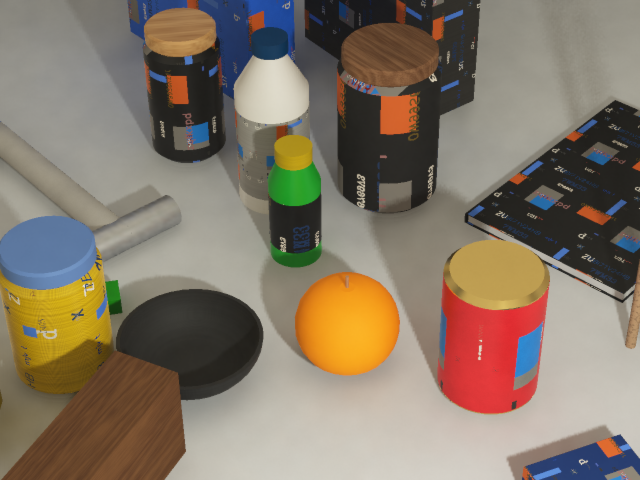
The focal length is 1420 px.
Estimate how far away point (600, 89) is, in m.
1.368
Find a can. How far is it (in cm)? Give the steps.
Location: (492, 326)
Edge pixels: (487, 413), (498, 240)
Apparent size = √((498 − 487)² + (413 − 240)²) = 173 px
Physical size ≈ 12.5 cm
Distance = focal length × physical size ÷ apparent size = 1420 × 12.5 ÷ 173 = 102.6 cm
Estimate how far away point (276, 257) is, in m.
1.168
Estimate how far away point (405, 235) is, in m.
1.197
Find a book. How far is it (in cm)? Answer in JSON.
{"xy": [578, 204], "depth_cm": 121.1}
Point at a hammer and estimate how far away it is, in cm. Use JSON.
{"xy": [86, 205], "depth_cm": 119.3}
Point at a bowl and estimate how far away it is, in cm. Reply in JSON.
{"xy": [195, 339], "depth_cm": 109.4}
